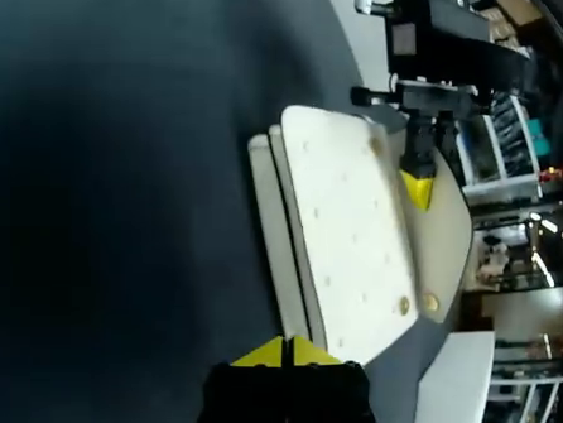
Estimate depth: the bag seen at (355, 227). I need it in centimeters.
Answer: about 19.5 cm
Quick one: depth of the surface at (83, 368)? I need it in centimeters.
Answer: about 10.0 cm
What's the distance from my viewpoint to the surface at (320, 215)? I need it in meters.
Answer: about 0.175 m
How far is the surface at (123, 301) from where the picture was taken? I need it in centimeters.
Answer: about 12.9 cm
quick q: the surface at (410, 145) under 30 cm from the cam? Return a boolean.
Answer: true
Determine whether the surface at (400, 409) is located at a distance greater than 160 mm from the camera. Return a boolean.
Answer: true
